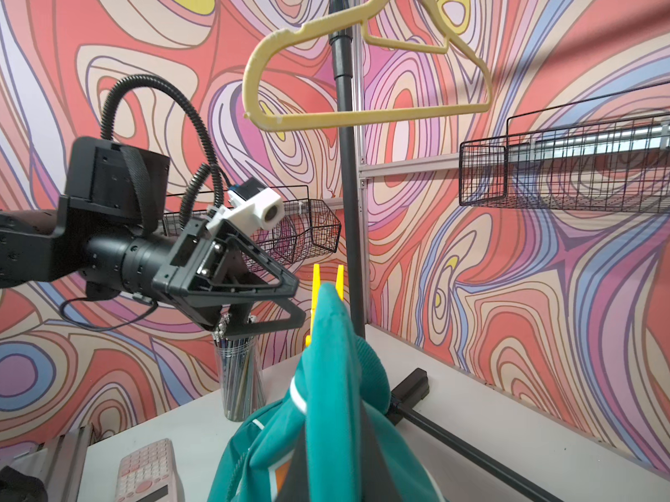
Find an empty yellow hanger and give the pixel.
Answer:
(359, 113)

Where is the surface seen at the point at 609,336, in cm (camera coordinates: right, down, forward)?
(45.9, 13.3, 46.8)

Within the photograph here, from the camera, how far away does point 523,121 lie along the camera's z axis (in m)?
0.52

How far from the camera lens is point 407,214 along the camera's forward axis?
0.77m

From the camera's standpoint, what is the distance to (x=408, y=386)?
572 millimetres

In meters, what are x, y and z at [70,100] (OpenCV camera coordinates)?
(-0.467, -0.249, 0.495)

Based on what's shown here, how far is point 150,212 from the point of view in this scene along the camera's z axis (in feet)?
0.84

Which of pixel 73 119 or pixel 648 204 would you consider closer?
pixel 648 204

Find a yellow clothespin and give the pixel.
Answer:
(315, 291)

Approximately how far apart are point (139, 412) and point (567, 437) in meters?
0.84

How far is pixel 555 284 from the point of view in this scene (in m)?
0.52

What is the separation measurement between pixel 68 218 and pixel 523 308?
2.317 ft

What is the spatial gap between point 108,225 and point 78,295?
395 mm

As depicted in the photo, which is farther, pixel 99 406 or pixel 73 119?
pixel 99 406

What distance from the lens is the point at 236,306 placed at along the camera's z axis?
0.947 feet

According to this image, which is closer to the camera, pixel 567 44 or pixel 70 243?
pixel 70 243

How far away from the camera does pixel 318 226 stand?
30.48 inches

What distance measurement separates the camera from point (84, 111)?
20.00 inches

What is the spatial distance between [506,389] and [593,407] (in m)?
0.14
